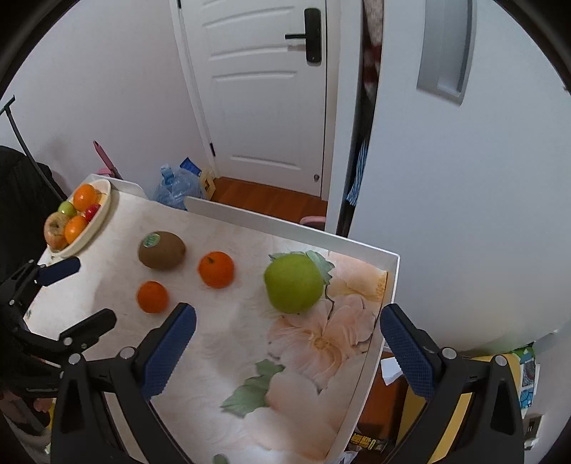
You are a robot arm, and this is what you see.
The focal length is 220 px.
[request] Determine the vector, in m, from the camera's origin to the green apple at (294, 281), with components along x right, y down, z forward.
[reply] (0.007, 0.030, 0.176)
